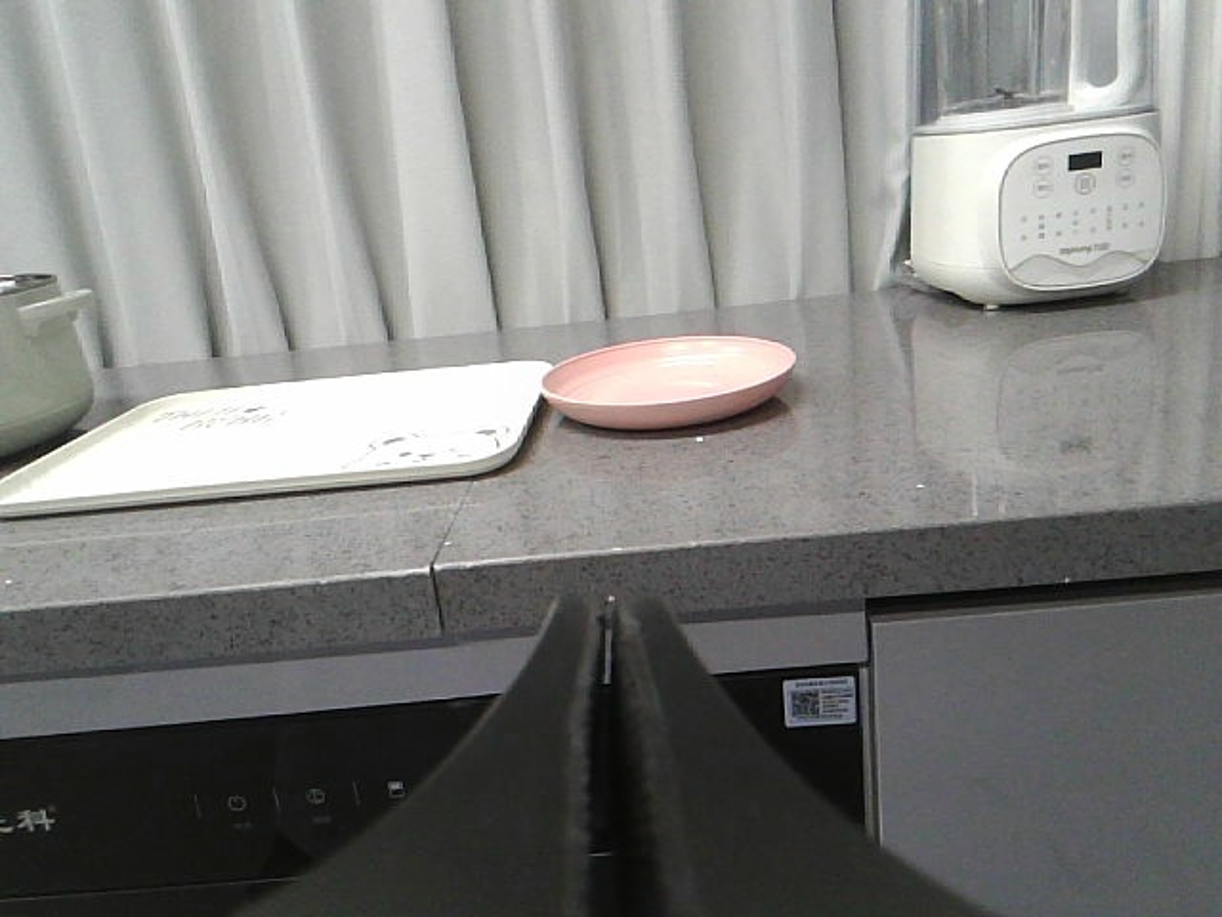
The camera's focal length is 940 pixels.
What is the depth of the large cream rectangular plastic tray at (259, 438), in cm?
71.9
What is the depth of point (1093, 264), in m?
0.87
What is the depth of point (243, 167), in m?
1.08
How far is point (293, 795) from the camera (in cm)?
56.1
